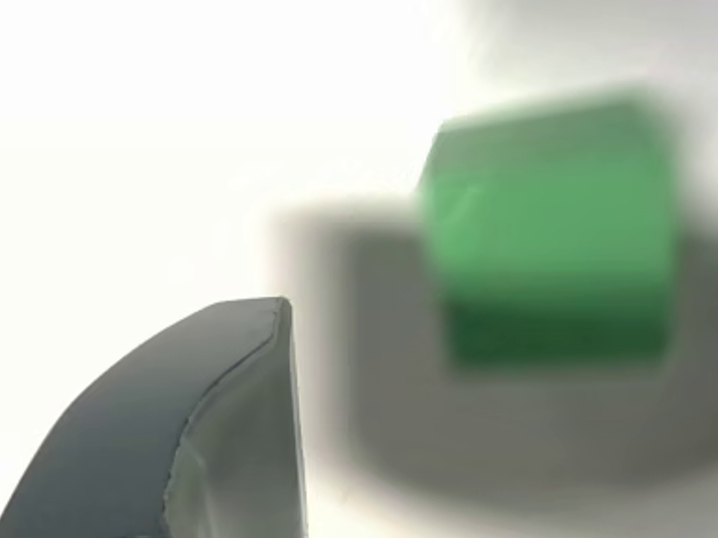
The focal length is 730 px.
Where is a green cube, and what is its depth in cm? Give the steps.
Pixel: (552, 240)
Edges: (428, 242), (676, 228)
Apparent size = √((676 − 428)² + (242 − 228)²) = 248 px
Real size ≈ 3.8 cm
Depth = focal length × real size / apparent size = 730 × 3.8 / 248 = 11.2 cm
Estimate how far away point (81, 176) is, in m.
0.180
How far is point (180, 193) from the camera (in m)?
0.175
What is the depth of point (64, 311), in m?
0.204
